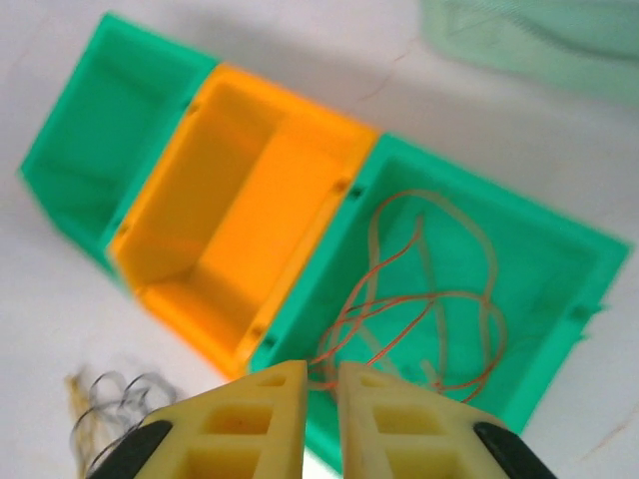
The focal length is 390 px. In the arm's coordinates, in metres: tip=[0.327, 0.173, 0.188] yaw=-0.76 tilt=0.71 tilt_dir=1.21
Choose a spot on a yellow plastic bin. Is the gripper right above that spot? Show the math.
Yellow plastic bin: at (214, 243)
Where the gripper would land: (406, 337)
Gap right in the picture ≈ -0.147 m
Gap up in the picture ≈ 0.070 m
Picture right, in the arm's axes = (cos(yaw), sin(yaw)) = (cos(-0.76), sin(-0.76)) = (0.725, -0.689)
Picture up, in the arm's axes = (-sin(yaw), cos(yaw)) = (0.689, 0.725)
Move = gap right × picture right + gap up × picture up = -0.147 × (0.725, -0.689) + 0.070 × (0.689, 0.725) = (-0.058, 0.152) m
Goal = tip + move = (0.327, 0.173) + (-0.058, 0.152) = (0.269, 0.325) m
Length of the move = √((-0.058)² + 0.152²) = 0.163 m
Lined up (within 0.02 m)? 0.163 ≥ 0.02, so no
